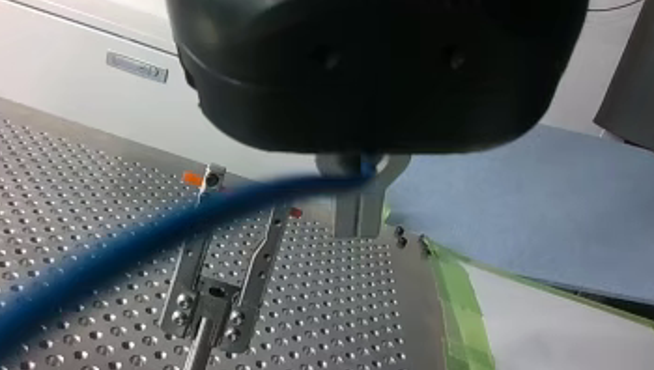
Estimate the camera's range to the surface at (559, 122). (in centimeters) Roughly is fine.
Somewhere near 127 centimeters.
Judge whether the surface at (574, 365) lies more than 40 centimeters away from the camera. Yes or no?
Yes
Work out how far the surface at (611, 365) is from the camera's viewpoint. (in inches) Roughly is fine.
The surface at (611, 365) sits about 21 inches away.
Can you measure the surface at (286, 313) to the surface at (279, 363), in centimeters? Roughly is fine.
roughly 6 centimeters
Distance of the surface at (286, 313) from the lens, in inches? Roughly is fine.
The depth is 17 inches.
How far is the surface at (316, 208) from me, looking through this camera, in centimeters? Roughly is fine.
Estimated at 65 centimeters.
